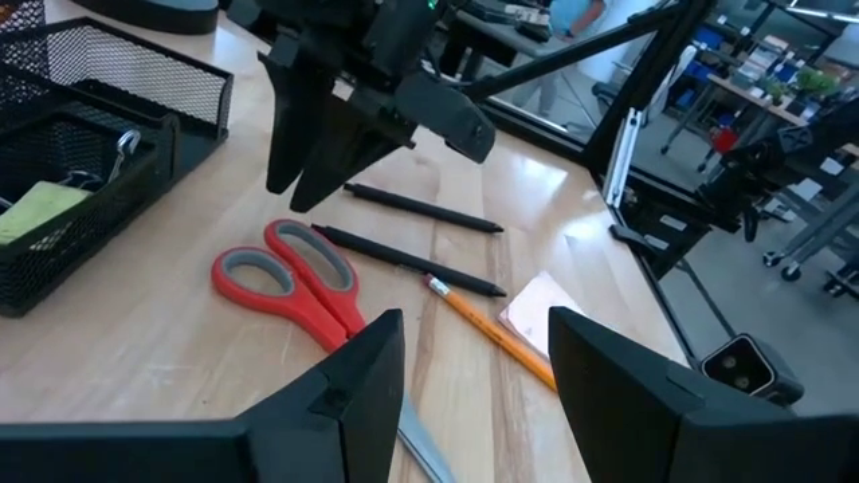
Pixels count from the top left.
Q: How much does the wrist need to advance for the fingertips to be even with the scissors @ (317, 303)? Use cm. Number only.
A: 11.1
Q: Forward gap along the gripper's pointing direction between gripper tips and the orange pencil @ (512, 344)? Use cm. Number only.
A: 13.9
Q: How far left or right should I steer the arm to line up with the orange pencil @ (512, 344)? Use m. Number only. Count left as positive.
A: -0.039
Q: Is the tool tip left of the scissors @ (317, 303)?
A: no
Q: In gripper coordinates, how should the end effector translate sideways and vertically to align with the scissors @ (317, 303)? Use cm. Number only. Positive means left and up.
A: 7.3, -5.3
